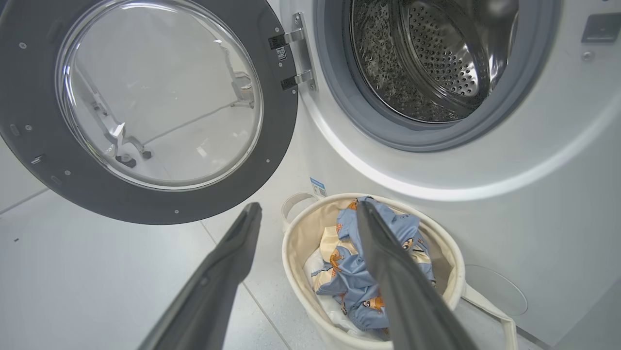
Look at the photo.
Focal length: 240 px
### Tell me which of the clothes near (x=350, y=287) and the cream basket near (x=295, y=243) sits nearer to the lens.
the clothes

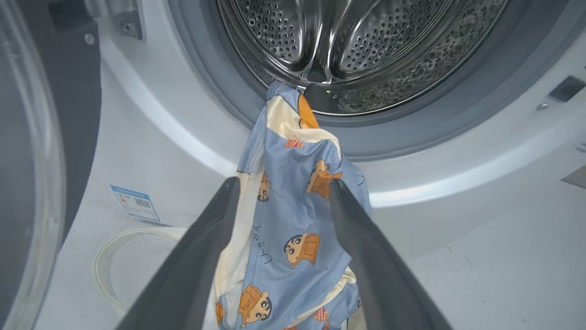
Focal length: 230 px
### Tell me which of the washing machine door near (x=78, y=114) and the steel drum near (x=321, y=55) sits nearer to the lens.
the washing machine door

